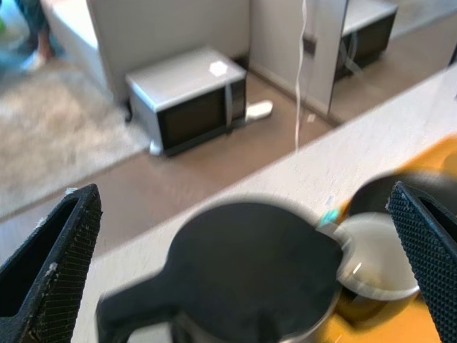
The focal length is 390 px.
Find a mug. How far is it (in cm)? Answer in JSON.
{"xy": [376, 254], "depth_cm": 38.7}
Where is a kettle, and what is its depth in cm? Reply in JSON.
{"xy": [247, 272], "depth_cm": 23.3}
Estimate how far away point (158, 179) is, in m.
1.81
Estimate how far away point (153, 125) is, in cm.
182.9
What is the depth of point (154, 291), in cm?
23.1
